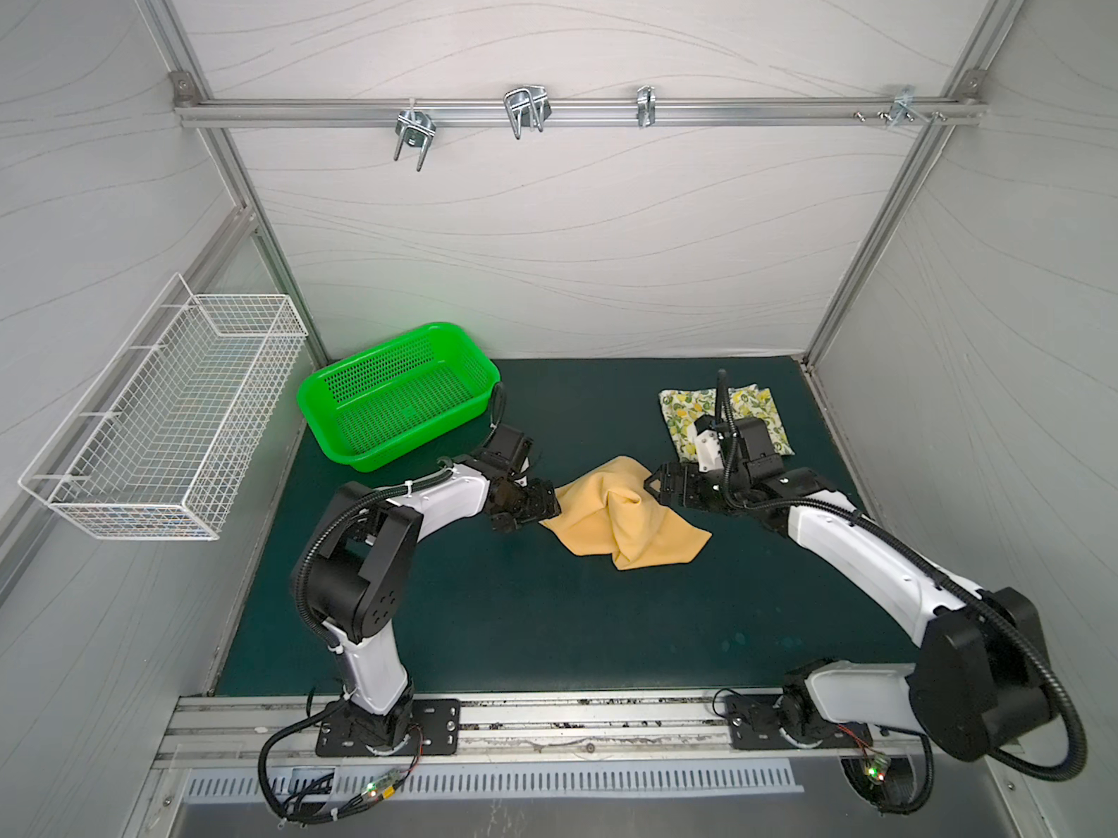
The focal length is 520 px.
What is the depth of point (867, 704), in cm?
56.6
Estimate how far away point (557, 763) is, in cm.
72.6
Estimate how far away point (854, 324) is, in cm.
113.2
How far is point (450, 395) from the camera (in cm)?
116.6
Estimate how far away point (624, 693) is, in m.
0.784
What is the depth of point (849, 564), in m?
0.535
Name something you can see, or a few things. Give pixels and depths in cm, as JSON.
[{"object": "front aluminium base rail", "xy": [546, 733], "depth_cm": 75.5}, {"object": "white vent strip", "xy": [757, 777], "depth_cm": 71.7}, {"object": "white wire basket", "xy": [197, 383], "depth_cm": 76.5}]
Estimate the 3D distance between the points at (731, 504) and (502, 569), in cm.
43.9
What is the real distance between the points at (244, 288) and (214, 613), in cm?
57.3
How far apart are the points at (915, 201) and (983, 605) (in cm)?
80.8
